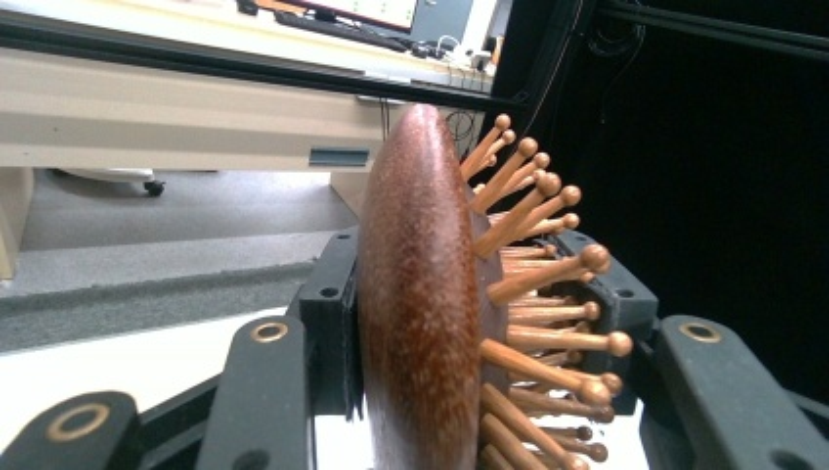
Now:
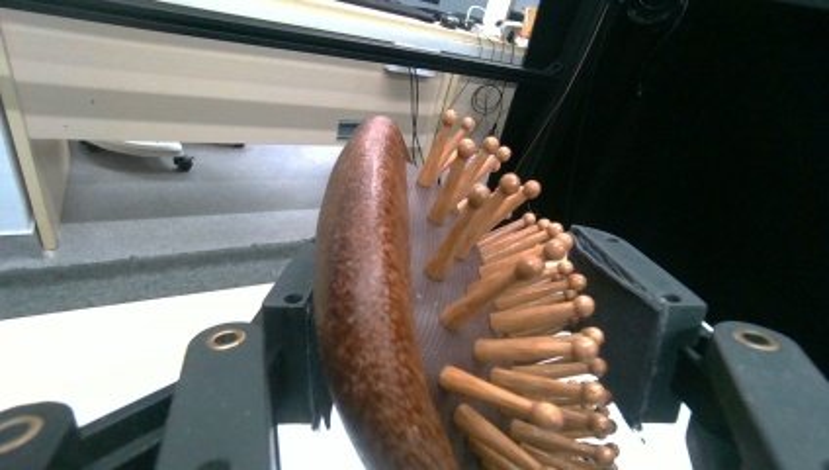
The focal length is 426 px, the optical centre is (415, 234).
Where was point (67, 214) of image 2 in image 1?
[27, 242]
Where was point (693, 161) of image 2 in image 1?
[654, 187]
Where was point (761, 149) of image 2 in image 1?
[716, 176]
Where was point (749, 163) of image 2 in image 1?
[706, 189]
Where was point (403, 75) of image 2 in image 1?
[374, 102]
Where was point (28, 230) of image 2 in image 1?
out of view
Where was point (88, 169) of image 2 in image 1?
[53, 195]
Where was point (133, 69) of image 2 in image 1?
[100, 97]
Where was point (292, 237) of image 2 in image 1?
[263, 263]
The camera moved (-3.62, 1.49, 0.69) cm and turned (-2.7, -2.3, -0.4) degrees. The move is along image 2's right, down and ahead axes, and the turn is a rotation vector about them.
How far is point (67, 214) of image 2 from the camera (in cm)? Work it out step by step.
Same point in image 1: (27, 242)
Lens distortion: small
Corrected for the turn = (27, 242) rotated by (2.7, 2.3, 0.4) degrees = (57, 219)
Parallax in x = 57 - 67 = -10 px
Pixels from centre = 57 - 415 = -358 px
Depth = (focal length * move right - pixels from centre * move ahead) / parallax = (426 * (-3.62) - (-358) * 0.69) / (-10) = (-1542.12 - (-247.02)) / (-10) = -1295.1 / (-10) = 129.5 cm
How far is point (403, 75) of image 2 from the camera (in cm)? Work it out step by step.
Same point in image 1: (374, 102)
Lens distortion: small
Corrected for the turn = (374, 102) rotated by (2.7, 2.3, 0.4) degrees = (392, 80)
Parallax in x = 392 - 403 = -11 px
Pixels from centre = 392 - 415 = -23 px
Depth = (focal length * move right - pixels from centre * move ahead) / parallax = (426 * (-3.62) - (-23) * 0.69) / (-11) = (-1542.12 - (-15.87)) / (-11) = -1526.25 / (-11) = 138.8 cm
